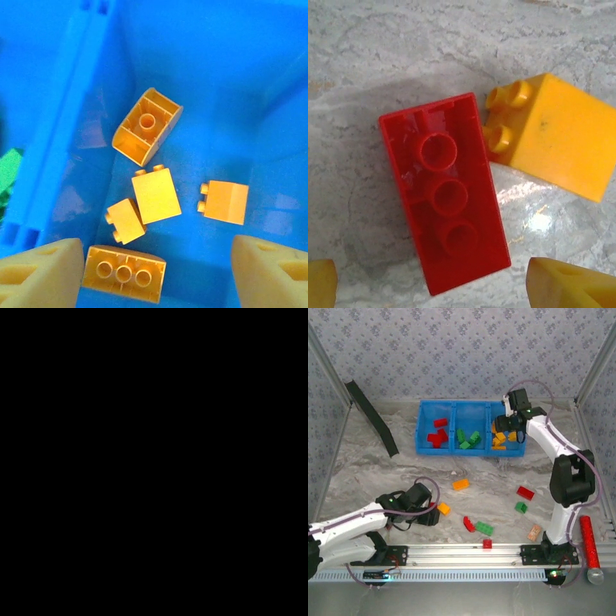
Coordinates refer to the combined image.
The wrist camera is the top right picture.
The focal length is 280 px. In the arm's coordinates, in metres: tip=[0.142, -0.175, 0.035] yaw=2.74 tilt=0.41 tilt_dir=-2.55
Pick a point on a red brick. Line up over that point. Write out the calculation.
Red brick: at (444, 192)
Going straight down, the gripper lands at: (428, 271)
Offset right in the image ≈ 0.006 m
Offset up in the image ≈ 0.027 m
Image right, in the arm's axes = (cos(yaw), sin(yaw)) = (cos(2.74), sin(2.74)) = (-0.920, 0.391)
Image up, in the arm's axes = (-sin(yaw), cos(yaw)) = (-0.391, -0.920)
Move = offset right × image right + offset up × image up = 0.006 × (-0.920, 0.391) + 0.027 × (-0.391, -0.920) = (-0.016, -0.022) m
Goal = tip + move = (0.142, -0.175) + (-0.016, -0.022) = (0.126, -0.197) m
Distance to move = √((-0.016)² + (-0.022)²) = 0.027 m
Lined up to begin with (within 0.02 m)? 0.027 ≥ 0.02, so no
